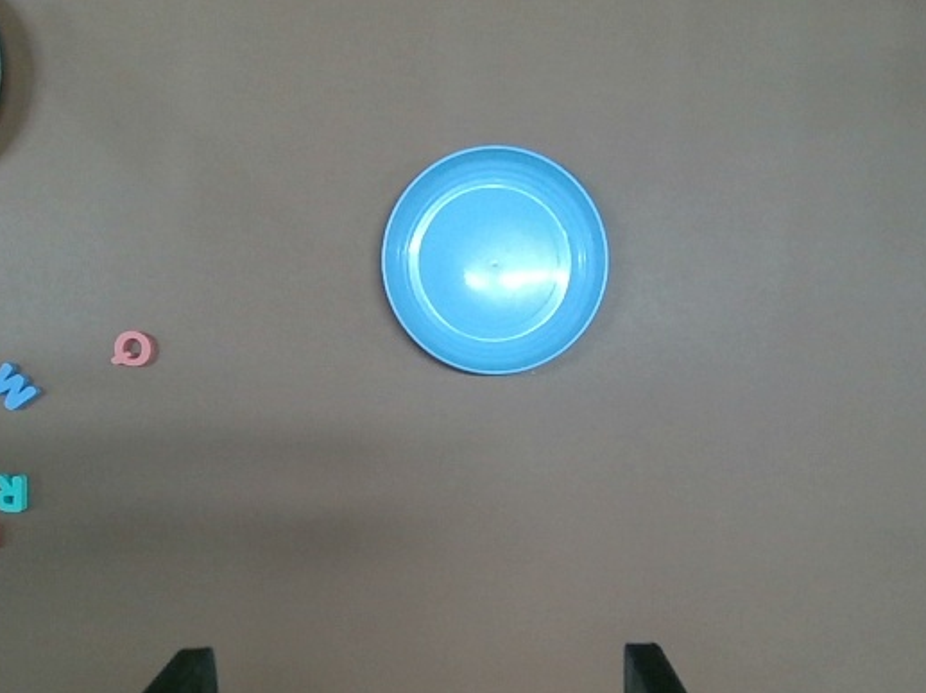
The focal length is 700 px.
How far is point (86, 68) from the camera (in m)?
0.611
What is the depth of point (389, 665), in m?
0.651
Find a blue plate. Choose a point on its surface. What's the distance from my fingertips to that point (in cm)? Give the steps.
Where the fingertips would meet: pixel (422, 654), depth ≈ 16.4 cm
Blue plate: pixel (493, 264), depth ≈ 62.2 cm
Ahead = object depth − fingertip depth = 62.2 − 16.4 = 45.8 cm
Right of the fingertips ≈ 3.4 cm
Down from the fingertips ≈ -18.3 cm
Straight-line distance = √(ahead² + right² + down²) = √(45.8² + 3.4² + (-18.3)²) = 49.4 cm
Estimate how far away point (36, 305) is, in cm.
62.6
